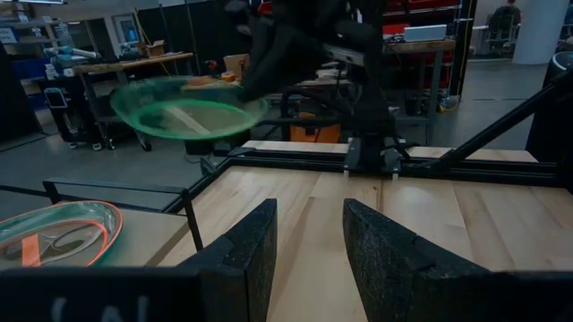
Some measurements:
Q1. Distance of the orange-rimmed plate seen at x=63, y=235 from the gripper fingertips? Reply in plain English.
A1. The gap is 11.5 inches.

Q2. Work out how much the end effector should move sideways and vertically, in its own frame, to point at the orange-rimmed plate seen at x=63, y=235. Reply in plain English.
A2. The gripper should go 9.1 inches left and 4.2 inches down.

